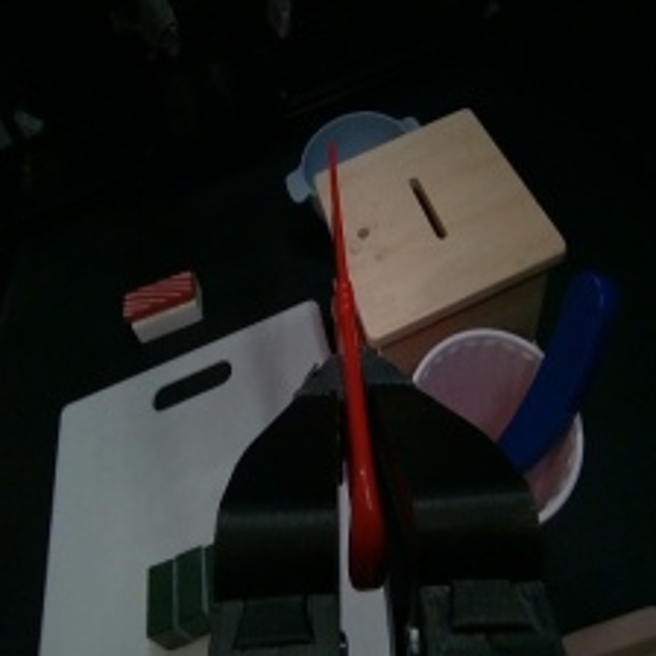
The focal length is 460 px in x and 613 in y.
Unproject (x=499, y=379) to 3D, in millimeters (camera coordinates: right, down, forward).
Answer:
(112, 25, 300)

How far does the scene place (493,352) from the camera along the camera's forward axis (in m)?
0.29

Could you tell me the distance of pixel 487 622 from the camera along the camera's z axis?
0.204 feet

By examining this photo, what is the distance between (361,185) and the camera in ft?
1.21

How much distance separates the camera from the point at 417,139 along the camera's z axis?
0.39m

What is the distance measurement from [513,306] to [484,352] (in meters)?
0.06

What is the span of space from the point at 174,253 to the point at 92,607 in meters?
0.29

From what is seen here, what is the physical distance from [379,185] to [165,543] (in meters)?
0.27

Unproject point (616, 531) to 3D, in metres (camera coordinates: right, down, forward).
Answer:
(0.202, 0.107, 0.318)

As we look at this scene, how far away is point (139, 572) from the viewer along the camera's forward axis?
0.36 metres

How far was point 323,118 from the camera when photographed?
24.19 inches

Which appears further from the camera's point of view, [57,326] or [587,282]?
[57,326]

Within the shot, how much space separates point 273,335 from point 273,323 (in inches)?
0.41

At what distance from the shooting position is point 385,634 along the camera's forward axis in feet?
1.03

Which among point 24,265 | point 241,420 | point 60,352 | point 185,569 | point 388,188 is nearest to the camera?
point 185,569

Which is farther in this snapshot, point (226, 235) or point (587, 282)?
point (226, 235)

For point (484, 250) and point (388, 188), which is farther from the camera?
point (388, 188)

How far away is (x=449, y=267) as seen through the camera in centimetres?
31.6

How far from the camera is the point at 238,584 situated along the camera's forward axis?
6.7 cm

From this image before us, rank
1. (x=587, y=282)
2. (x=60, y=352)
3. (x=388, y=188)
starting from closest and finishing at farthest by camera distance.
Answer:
(x=587, y=282) → (x=388, y=188) → (x=60, y=352)

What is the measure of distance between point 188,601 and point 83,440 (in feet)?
0.63

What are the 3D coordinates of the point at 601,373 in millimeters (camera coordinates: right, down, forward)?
(227, 28, 377)

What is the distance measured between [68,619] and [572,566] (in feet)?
1.22
